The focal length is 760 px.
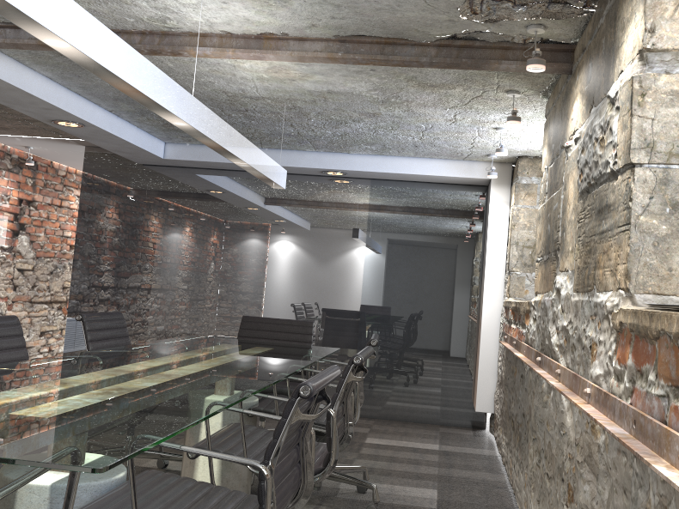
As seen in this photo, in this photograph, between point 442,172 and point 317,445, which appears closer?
point 317,445

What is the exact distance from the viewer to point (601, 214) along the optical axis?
2.34 m

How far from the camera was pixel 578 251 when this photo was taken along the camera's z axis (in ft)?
8.86

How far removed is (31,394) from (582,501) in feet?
5.21

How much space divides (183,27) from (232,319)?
3.61m

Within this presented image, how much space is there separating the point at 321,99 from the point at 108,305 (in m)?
3.30

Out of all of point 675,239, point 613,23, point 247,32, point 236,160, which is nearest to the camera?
point 675,239

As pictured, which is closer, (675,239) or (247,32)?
(675,239)

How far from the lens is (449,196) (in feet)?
21.0

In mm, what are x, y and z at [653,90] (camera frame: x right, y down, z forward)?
(815, -426, 1946)

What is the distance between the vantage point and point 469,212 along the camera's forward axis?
6.36m

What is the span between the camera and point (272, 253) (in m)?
6.60

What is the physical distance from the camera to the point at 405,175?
616 centimetres

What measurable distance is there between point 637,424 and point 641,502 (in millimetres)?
167

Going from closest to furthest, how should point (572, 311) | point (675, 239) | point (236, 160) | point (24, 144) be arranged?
point (675, 239) < point (572, 311) < point (236, 160) < point (24, 144)

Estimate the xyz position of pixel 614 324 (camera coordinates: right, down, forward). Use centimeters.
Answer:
(70, 18, 194)

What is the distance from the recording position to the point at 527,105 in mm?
4169

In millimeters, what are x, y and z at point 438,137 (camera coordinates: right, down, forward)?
(688, -810, 5245)

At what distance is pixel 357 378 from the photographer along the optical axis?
272cm

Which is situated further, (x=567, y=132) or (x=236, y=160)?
(x=236, y=160)

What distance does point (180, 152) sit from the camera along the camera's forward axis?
20.8 ft

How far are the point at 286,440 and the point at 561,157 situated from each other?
1.91m

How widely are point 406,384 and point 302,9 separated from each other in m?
4.00
